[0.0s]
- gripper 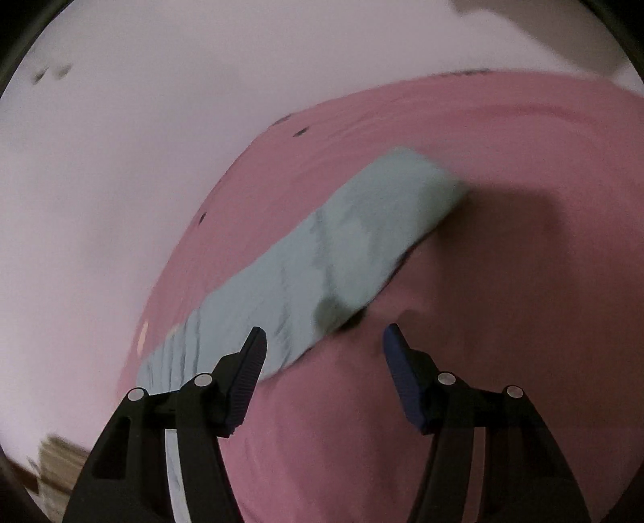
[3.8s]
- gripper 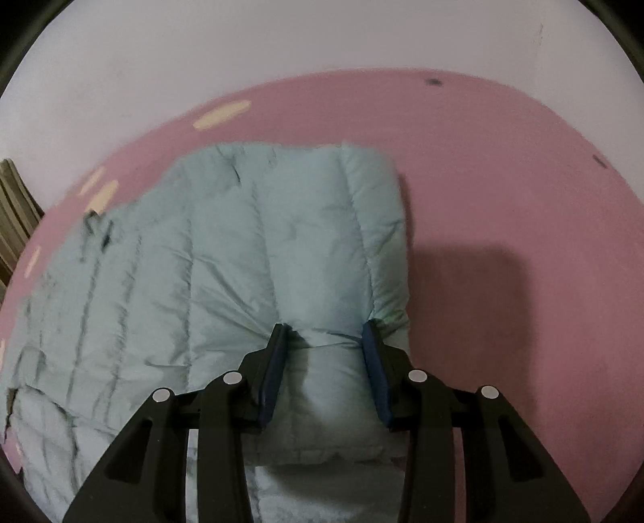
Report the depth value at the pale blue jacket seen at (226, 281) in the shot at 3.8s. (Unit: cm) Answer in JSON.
{"estimate_cm": 13.3}

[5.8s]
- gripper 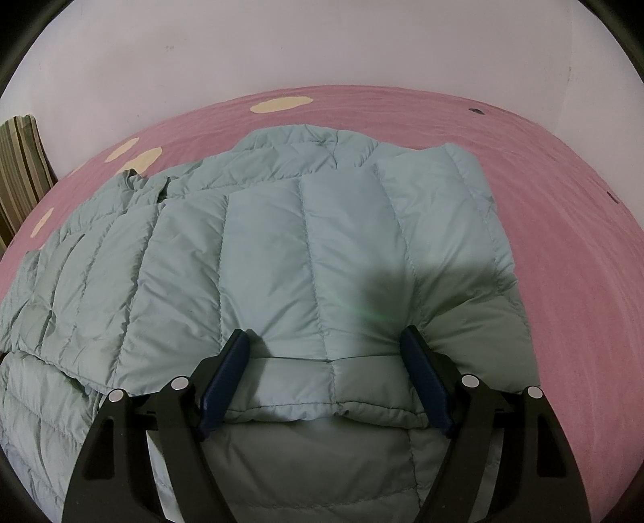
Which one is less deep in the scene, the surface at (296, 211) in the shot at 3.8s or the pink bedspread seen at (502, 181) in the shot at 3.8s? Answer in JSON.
{"estimate": "surface at (296, 211) in the shot at 3.8s"}

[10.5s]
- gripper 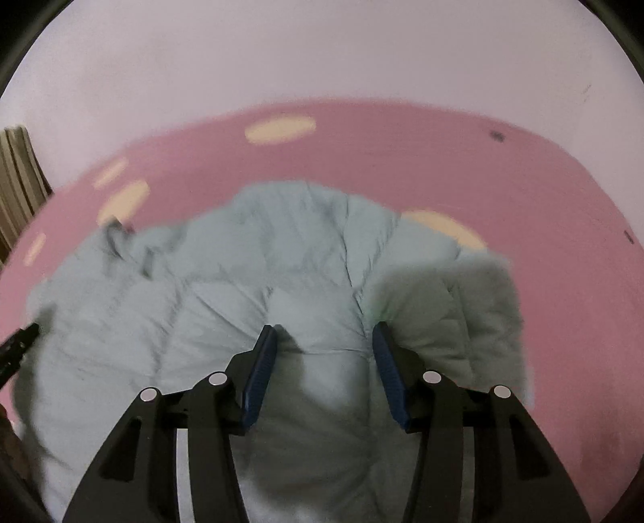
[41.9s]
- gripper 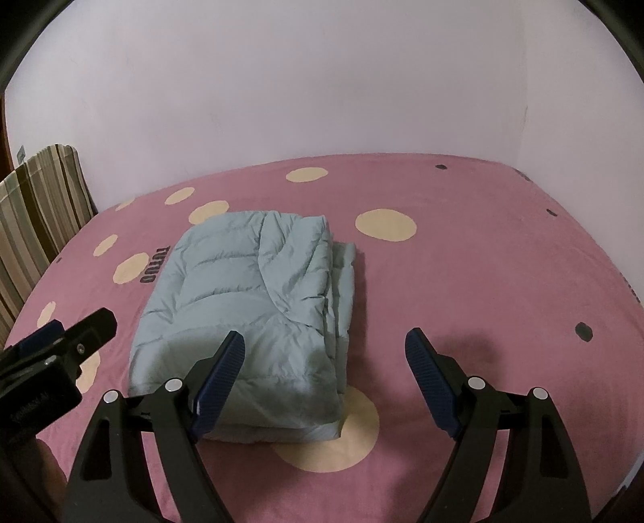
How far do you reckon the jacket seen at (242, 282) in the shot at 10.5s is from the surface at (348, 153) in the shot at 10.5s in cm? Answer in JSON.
{"estimate_cm": 21.6}

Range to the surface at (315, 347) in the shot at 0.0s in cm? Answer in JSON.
{"estimate_cm": 17.7}

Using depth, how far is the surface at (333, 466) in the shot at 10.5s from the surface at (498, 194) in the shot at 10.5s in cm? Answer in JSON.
{"estimate_cm": 29.9}

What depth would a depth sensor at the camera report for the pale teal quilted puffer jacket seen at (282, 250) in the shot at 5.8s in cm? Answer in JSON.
{"estimate_cm": 13.0}

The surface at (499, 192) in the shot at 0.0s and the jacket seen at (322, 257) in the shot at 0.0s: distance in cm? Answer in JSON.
{"estimate_cm": 15.3}

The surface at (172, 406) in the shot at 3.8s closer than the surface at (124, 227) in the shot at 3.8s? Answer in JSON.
{"estimate": true}

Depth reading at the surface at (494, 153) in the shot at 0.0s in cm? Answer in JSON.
{"estimate_cm": 14.8}

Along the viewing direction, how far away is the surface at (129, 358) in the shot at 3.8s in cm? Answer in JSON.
{"estimate_cm": 11.4}

